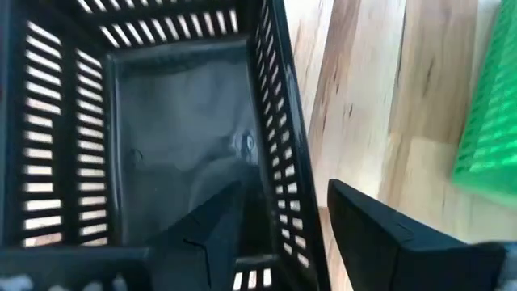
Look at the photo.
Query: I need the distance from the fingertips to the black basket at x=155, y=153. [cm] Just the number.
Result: 8.7
